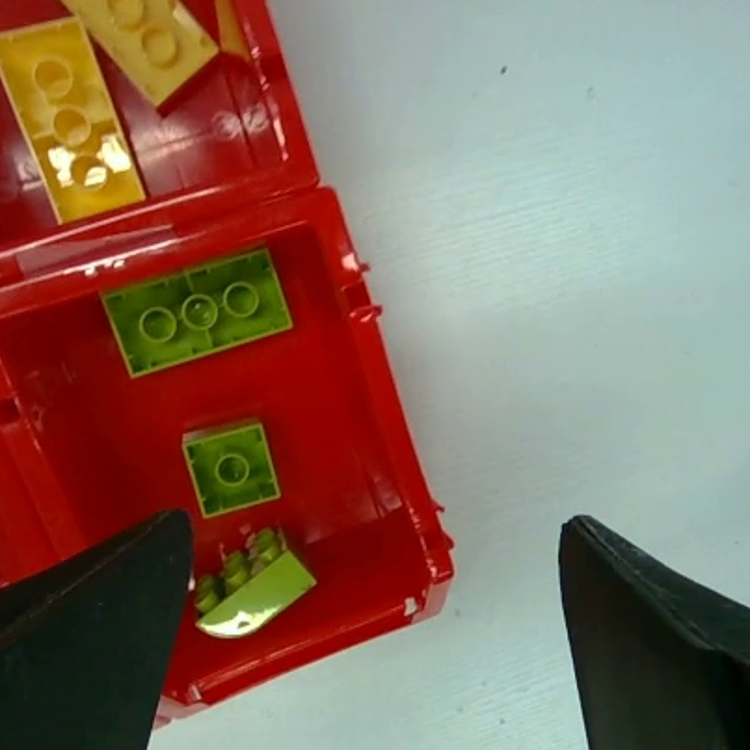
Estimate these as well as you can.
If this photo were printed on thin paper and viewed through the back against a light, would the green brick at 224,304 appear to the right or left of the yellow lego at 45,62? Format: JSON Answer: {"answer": "left"}
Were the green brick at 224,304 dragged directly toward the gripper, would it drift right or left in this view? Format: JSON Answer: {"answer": "right"}
